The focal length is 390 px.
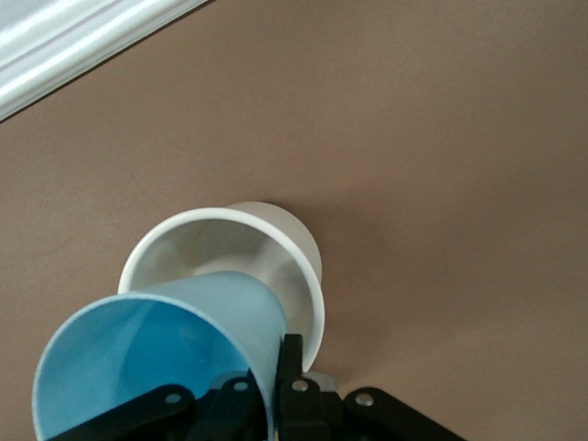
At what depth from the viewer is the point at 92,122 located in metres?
0.26

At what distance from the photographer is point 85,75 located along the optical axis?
26.0 centimetres

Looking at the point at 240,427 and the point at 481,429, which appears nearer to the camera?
the point at 240,427

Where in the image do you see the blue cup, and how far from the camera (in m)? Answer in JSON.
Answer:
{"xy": [161, 361], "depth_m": 0.178}

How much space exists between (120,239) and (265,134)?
0.12 metres

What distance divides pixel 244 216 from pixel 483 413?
0.20 meters

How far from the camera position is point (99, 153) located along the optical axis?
26.3cm

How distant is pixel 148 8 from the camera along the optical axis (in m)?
0.24

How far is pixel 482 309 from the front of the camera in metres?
0.24

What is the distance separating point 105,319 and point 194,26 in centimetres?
19.2

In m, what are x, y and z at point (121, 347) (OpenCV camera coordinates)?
(-0.071, 0.052, 0.160)

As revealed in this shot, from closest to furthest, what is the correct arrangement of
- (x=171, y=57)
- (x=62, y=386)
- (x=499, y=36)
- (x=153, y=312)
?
(x=62, y=386) < (x=153, y=312) < (x=499, y=36) < (x=171, y=57)

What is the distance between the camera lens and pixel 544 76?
22.7 centimetres

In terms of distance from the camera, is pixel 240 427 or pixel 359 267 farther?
pixel 359 267

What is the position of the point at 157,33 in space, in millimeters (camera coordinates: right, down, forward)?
(-88, -121, 253)

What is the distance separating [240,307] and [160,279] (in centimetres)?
7.6

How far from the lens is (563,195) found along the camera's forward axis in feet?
0.76

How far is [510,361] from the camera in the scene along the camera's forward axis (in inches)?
9.51
